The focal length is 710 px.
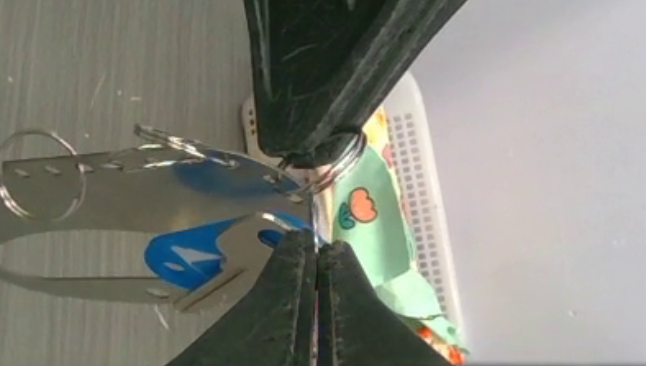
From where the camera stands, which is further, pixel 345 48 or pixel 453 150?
pixel 453 150

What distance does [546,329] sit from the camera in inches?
30.40

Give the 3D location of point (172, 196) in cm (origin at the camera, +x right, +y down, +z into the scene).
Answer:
(-3.5, 0.3, 16.6)

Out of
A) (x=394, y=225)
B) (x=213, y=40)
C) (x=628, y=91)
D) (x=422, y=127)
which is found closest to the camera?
(x=394, y=225)

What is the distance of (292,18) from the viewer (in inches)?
6.29

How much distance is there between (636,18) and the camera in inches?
31.06

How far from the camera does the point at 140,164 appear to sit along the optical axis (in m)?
0.165

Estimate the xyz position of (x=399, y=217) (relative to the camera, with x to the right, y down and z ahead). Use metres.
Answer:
(0.068, 0.030, 0.635)

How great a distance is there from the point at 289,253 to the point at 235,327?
3.5cm

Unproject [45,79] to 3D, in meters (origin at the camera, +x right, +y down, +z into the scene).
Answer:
(-0.211, -0.079, 0.538)

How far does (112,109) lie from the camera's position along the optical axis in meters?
0.587

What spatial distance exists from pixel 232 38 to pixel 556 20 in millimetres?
393

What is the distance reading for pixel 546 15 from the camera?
855mm

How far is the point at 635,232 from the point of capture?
29.21 inches

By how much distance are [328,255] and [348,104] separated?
0.043m

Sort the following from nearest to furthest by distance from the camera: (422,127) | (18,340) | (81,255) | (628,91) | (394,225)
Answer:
(18,340) < (81,255) < (394,225) < (628,91) < (422,127)

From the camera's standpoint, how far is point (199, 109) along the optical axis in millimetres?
679

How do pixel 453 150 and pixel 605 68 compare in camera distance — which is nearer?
pixel 605 68

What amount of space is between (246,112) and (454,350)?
0.327 metres

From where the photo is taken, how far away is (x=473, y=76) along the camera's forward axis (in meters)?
0.895

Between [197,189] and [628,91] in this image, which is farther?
[628,91]

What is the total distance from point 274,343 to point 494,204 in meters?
0.782

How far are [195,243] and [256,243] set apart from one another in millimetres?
16
